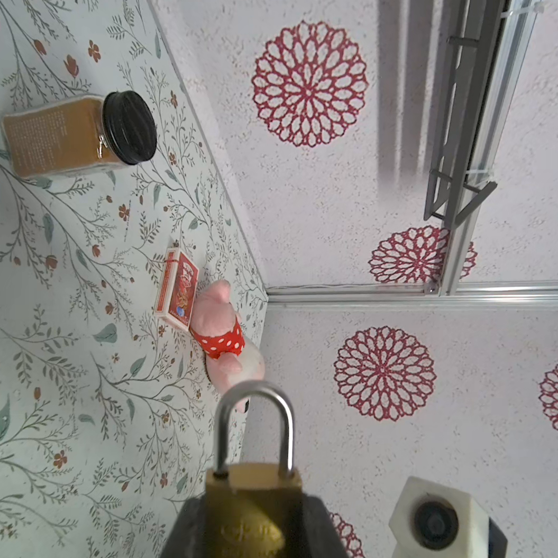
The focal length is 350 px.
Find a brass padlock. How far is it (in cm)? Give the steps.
Position in the image: (252, 492)
Edge pixels: (206, 481), (301, 481)
Span in pixels = 301 − 206 = 95 px
Actual span ≈ 2.4 cm
Distance = focal length × actual span / span in pixels = 350 × 2.4 / 95 = 8.8 cm
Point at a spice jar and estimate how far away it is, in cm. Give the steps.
Position in the image: (87, 133)
Edge pixels: (8, 146), (154, 122)
Span in pixels = √((154 − 8)² + (146 − 122)²) = 148 px
Actual span ≈ 10.7 cm
Distance = focal length × actual span / span in pixels = 350 × 10.7 / 148 = 25.3 cm
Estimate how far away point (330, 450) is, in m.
0.72
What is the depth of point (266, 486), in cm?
8.9
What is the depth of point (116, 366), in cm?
37.8
